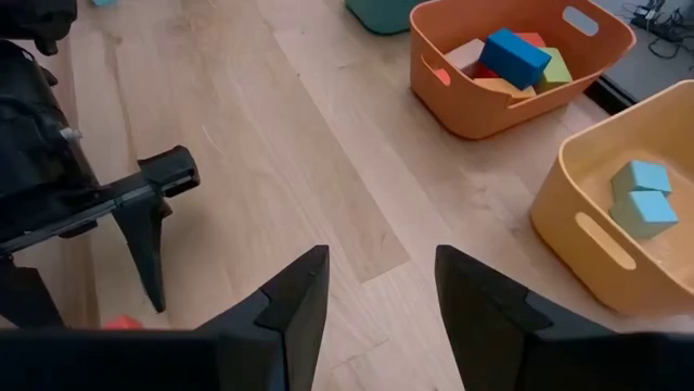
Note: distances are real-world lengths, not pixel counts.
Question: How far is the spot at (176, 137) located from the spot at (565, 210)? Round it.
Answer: Approximately 36 centimetres.

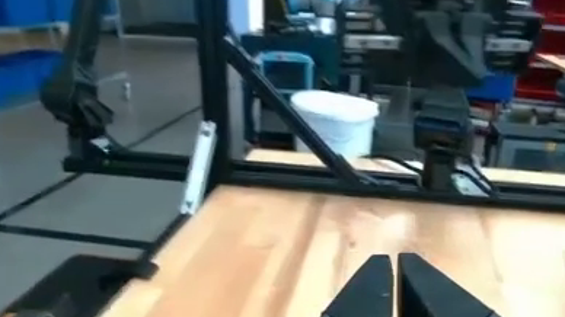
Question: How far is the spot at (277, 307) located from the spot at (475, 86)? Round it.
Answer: Approximately 30 centimetres.

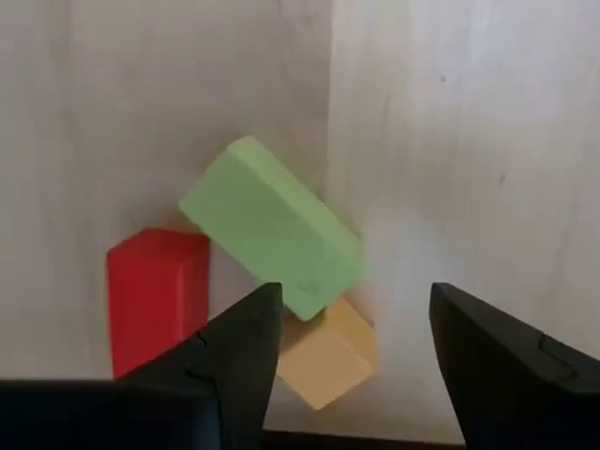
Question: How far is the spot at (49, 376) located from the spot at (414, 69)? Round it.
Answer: Approximately 22 centimetres.

